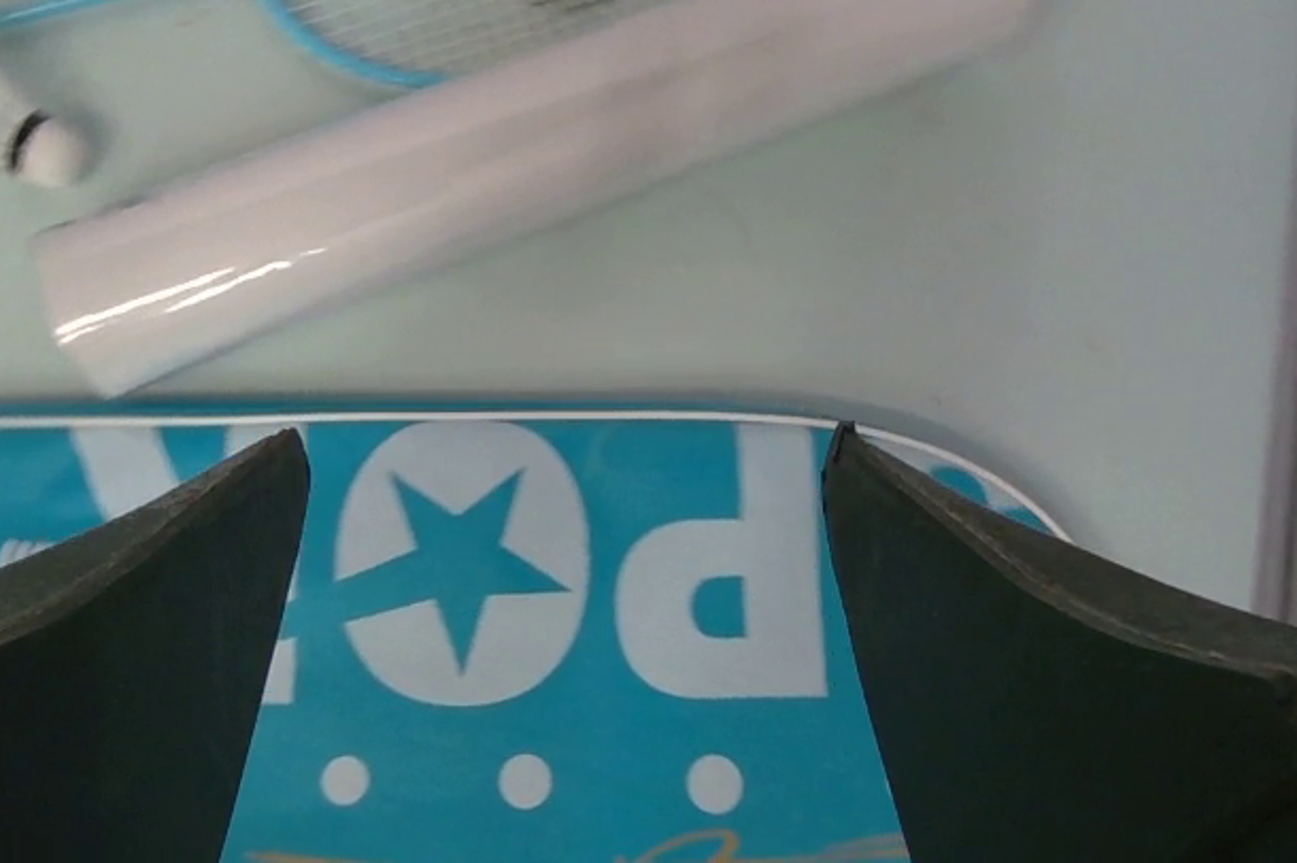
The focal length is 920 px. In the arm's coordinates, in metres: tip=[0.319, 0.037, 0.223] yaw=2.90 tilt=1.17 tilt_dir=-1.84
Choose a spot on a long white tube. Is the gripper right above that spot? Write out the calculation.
Long white tube: pixel (528, 141)
Going straight down, the gripper lands at: (534, 543)
Offset right in the picture ≈ -0.004 m
Offset up in the picture ≈ 0.142 m
Picture right, in the arm's axes = (cos(yaw), sin(yaw)) = (cos(2.90), sin(2.90)) = (-0.971, 0.239)
Picture up, in the arm's axes = (-sin(yaw), cos(yaw)) = (-0.239, -0.971)
Move = offset right × picture right + offset up × picture up = -0.004 × (-0.971, 0.239) + 0.142 × (-0.239, -0.971) = (-0.030, -0.139) m
Target = tip + move = (0.319, 0.037) + (-0.030, -0.139) = (0.289, -0.102) m
Length of the move = √((-0.030)² + (-0.139)²) = 0.142 m
Lined up (within 0.02 m)? 0.142 ≥ 0.02, so no
